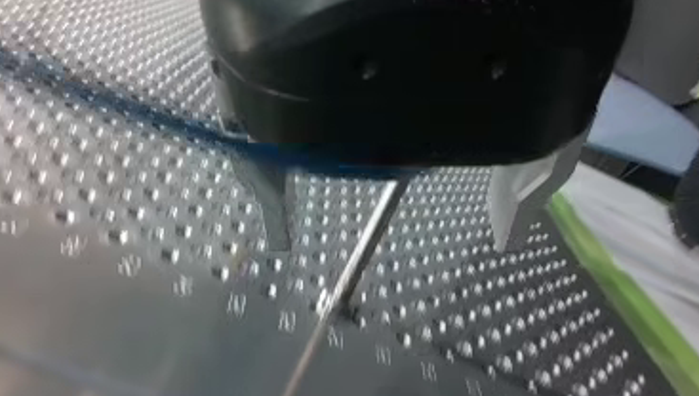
In this image, the depth of the spot at <349, 252> is roughly 28.6 cm.
Weighing the spot at <149, 59> against the spot at <8, 39> for camera distance, the nearer is the spot at <8, 39>.
When the spot at <10, 290> and the spot at <429, 246> are compared by camera distance, the farther is the spot at <429, 246>.
Relative to the camera, the spot at <511, 322> sits at a depth of 29.4 cm.
